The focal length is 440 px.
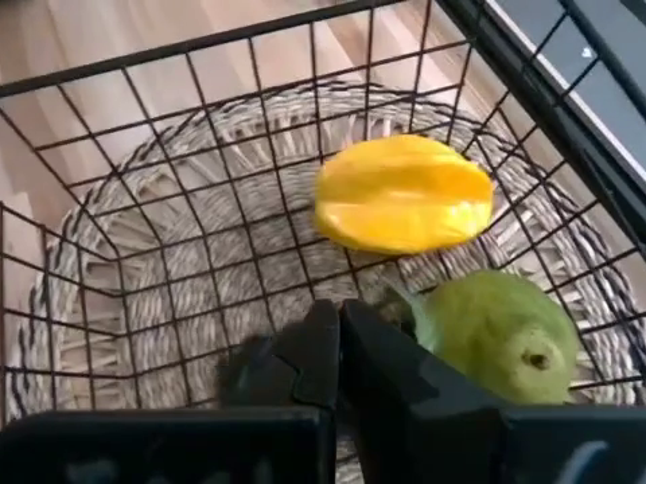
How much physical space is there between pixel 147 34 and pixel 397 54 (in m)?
0.209

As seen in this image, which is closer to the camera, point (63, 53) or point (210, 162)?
point (210, 162)

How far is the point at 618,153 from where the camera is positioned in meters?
0.301

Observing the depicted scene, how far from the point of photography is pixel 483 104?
0.330 m

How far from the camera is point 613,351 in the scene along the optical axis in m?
0.255

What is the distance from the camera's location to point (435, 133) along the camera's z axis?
12.52 inches

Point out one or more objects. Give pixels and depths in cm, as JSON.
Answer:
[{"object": "green round fruit", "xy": [497, 335], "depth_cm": 18.1}, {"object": "yellow-orange fruit", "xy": [404, 192], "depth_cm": 23.9}]

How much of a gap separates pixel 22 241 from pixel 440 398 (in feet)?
1.055

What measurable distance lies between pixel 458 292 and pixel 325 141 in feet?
0.518

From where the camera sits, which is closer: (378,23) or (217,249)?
(217,249)

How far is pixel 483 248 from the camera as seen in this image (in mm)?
285

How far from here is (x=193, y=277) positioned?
0.903 ft

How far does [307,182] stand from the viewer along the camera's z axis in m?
0.303

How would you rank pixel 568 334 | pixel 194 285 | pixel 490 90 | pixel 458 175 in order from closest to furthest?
pixel 568 334 < pixel 458 175 < pixel 194 285 < pixel 490 90

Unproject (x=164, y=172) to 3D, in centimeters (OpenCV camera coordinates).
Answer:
(-11.3, -5.0, 30.6)

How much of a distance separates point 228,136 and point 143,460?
0.995ft

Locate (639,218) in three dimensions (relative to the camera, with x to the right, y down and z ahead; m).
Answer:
(0.199, -0.015, 0.282)

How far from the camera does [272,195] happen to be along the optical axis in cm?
29.8
